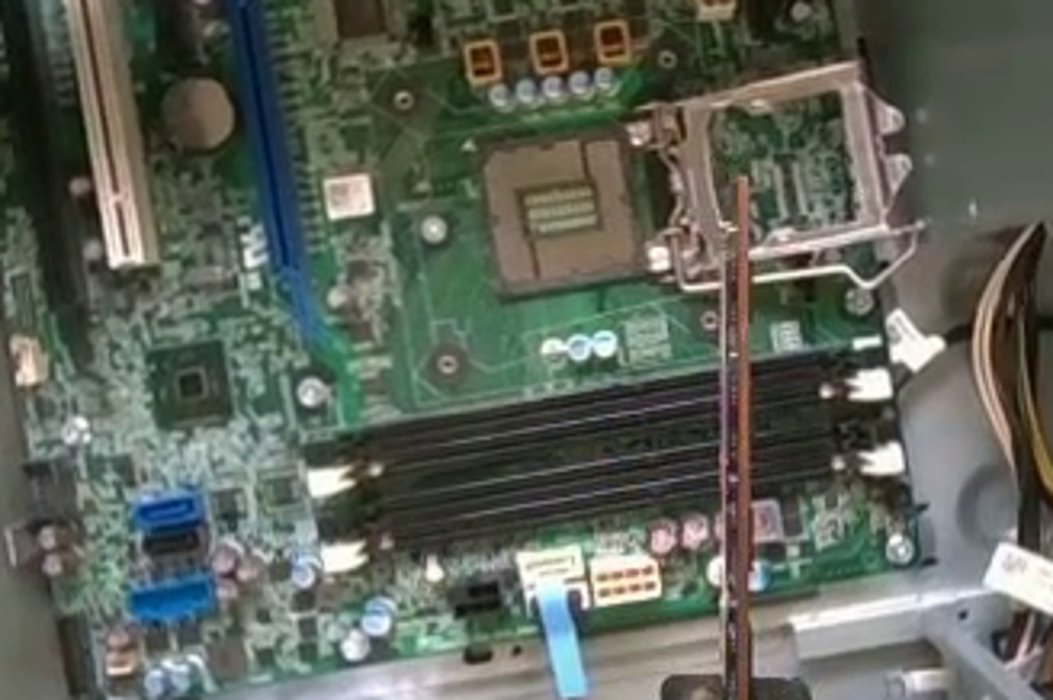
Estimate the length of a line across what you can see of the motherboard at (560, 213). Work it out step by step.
Real size: about 25.0 cm
Opposite edges: (0, 282), (905, 172)
Size in pixels = sqrt((905 - 0)^2 + (282 - 172)^2) = 912 px
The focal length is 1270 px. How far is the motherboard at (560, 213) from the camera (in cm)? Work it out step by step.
Depth = focal length * real size / size in pixels = 1270 * 25.0 / 912 = 34.8 cm
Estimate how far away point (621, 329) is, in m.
0.358
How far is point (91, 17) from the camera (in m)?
0.341
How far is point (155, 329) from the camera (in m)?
0.352
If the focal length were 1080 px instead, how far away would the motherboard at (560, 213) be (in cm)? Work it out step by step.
Depth = focal length * real size / size in pixels = 1080 * 25.0 / 912 = 29.6 cm
